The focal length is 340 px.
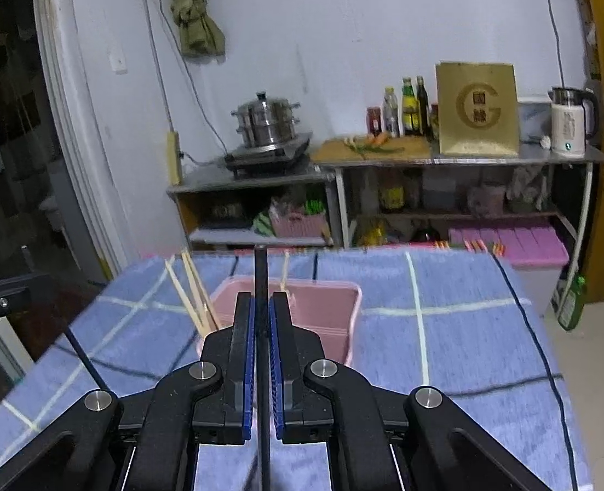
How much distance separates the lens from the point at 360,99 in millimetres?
1451

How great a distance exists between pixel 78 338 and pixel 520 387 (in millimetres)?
671

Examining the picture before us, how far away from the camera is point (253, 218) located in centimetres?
148.3

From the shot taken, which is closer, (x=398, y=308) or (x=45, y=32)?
(x=398, y=308)

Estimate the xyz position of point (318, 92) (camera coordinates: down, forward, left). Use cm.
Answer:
(-72.3, 149.0, -9.3)

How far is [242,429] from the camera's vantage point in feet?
0.217

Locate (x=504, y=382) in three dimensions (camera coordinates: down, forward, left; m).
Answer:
(0.161, 0.318, -0.240)

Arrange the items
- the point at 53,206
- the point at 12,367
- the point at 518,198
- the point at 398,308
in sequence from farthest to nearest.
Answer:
the point at 53,206 > the point at 518,198 > the point at 12,367 > the point at 398,308

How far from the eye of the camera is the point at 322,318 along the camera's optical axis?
34.4 centimetres

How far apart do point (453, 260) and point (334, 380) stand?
54.0cm

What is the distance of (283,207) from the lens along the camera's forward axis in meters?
1.354

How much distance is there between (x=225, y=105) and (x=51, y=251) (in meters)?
2.389

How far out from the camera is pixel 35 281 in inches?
5.72

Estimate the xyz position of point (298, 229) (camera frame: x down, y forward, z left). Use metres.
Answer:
(-0.064, 1.338, 0.015)

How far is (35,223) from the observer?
8.987 feet

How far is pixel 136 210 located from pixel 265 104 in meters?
0.683

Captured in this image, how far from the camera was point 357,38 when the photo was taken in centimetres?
131.6

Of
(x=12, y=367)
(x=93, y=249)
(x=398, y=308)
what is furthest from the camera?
(x=93, y=249)

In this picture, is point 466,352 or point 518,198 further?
point 518,198

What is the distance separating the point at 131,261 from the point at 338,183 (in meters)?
0.889

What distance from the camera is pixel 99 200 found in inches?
44.05

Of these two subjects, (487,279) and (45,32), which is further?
(45,32)

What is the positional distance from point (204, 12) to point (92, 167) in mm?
985
